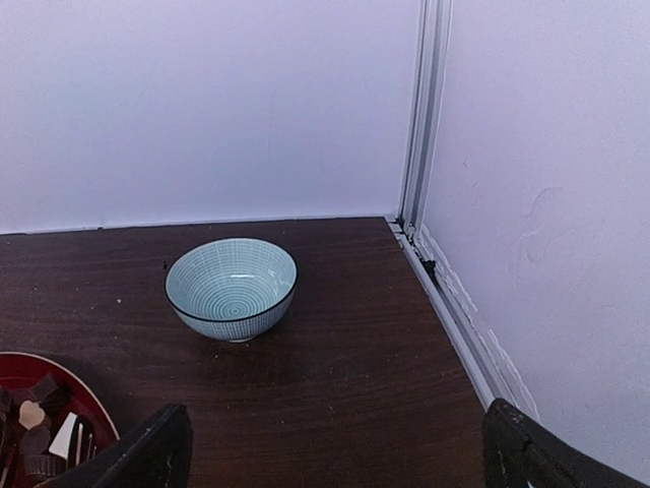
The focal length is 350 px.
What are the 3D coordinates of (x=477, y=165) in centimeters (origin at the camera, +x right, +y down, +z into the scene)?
(16.4, -8.5, 35.3)

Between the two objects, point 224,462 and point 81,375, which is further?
point 81,375

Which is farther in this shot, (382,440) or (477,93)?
(477,93)

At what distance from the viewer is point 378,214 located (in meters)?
0.533

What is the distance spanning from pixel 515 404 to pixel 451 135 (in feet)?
1.043

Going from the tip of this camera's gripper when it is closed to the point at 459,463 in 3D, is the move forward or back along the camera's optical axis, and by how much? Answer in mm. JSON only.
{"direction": "forward", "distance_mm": 103}

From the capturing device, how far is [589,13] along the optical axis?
0.163 meters

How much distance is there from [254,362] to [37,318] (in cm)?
25.9

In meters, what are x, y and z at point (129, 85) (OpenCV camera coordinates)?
(-0.268, -0.208, 0.376)

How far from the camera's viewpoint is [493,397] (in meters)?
0.266

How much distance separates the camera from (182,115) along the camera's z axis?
0.412 metres

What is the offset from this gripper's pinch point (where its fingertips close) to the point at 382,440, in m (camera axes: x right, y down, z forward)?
(0.035, 0.085, 0.121)

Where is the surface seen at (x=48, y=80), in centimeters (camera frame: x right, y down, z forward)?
(-40.4, -23.0, 34.1)

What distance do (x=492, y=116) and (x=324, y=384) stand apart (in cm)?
30.3

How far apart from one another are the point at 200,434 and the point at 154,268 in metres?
0.223

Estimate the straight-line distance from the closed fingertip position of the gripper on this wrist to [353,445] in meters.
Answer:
0.148

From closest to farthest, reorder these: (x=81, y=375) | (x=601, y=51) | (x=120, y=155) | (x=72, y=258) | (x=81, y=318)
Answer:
(x=601, y=51) → (x=81, y=375) → (x=81, y=318) → (x=72, y=258) → (x=120, y=155)

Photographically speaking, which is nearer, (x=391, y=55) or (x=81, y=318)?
(x=81, y=318)

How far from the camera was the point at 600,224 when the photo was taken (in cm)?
19.2

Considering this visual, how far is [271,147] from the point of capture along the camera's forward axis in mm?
456

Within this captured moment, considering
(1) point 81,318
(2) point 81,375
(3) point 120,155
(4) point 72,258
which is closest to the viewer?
(2) point 81,375

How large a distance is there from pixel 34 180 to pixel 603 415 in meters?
0.750

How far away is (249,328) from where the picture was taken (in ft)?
0.796

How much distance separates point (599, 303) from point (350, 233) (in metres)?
0.316

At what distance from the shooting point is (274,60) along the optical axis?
396 mm

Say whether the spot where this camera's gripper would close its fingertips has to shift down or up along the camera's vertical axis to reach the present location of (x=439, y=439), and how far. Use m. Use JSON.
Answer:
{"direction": "down", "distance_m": 0.089}

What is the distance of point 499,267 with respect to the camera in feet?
1.061
